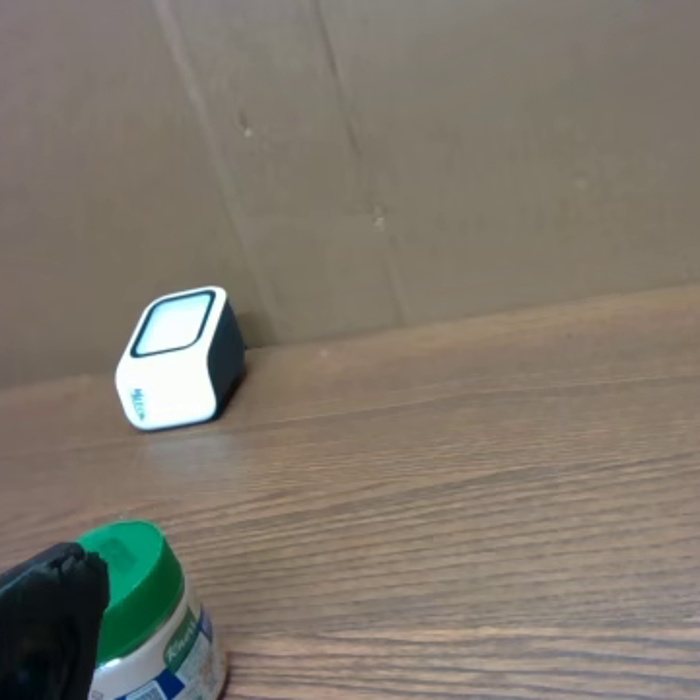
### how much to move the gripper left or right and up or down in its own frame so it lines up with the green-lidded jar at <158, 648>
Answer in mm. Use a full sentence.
The alignment correction needed for the green-lidded jar at <158, 648> in the tool frame is 114 mm to the left and 154 mm down.

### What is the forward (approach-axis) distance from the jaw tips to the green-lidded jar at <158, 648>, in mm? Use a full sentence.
For the fingertips to be even with the green-lidded jar at <158, 648>, the arm must advance 115 mm.

